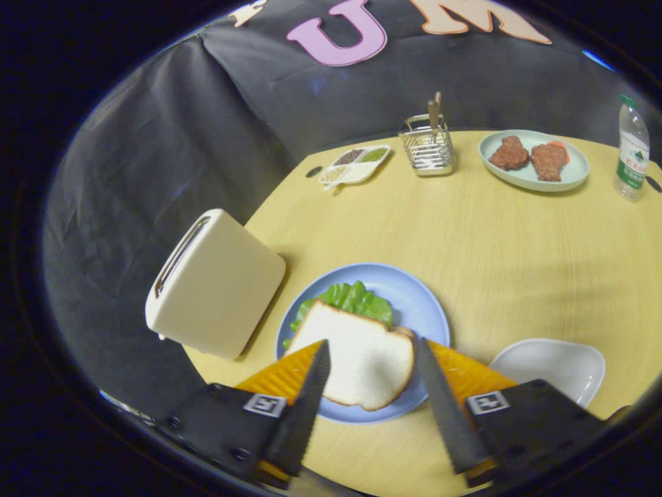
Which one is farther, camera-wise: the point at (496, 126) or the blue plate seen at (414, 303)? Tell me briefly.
The point at (496, 126), by depth.
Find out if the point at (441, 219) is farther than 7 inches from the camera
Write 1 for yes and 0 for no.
1
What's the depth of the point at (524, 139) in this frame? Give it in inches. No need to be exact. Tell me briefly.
Roughly 11 inches from the viewpoint.
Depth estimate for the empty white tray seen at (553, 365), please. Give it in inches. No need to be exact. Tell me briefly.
About 4 inches from the camera.
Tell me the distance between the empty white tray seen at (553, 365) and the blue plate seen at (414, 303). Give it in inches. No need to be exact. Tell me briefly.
It's about 7 inches.
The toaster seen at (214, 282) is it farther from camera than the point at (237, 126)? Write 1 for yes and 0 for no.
0
